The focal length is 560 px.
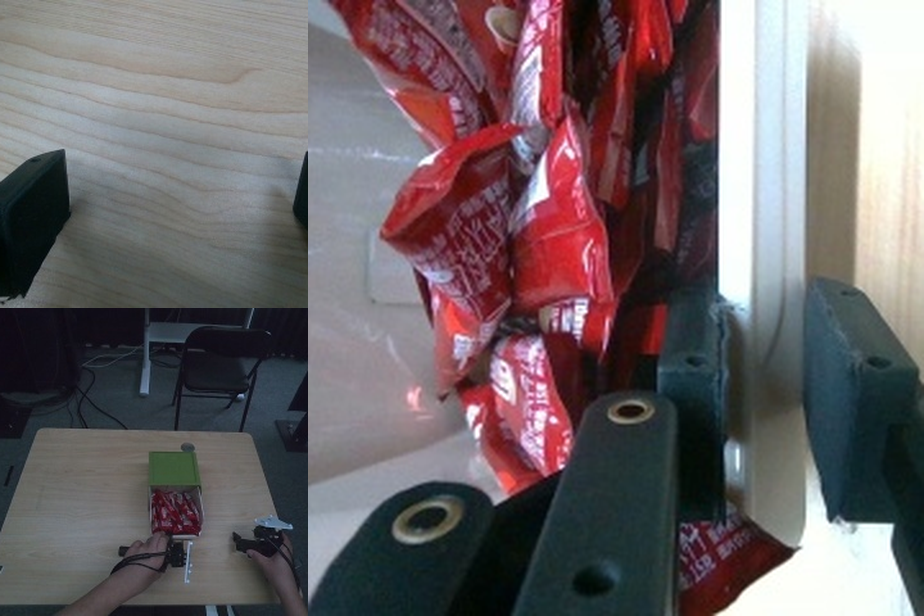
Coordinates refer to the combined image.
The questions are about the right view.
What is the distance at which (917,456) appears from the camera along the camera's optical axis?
6.3 cm

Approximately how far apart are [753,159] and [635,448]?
5.3cm

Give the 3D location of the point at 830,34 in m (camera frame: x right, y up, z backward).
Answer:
(0.056, 0.072, -0.137)

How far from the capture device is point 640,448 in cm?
6.7

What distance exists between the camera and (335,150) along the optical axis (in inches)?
6.35

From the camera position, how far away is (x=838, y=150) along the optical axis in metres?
0.136

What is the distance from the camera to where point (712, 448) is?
0.078 m

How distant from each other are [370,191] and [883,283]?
13.9cm

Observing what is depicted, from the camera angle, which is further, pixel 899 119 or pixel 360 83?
pixel 360 83

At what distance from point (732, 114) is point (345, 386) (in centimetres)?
12.9

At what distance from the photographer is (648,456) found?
6.6cm

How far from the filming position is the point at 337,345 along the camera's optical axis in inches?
6.45

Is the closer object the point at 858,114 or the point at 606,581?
the point at 606,581

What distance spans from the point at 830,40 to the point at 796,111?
0.060m

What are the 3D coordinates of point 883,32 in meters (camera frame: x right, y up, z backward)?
(0.064, 0.067, -0.124)

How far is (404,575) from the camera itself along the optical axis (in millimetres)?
55

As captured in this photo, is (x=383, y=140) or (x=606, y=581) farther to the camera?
(x=383, y=140)
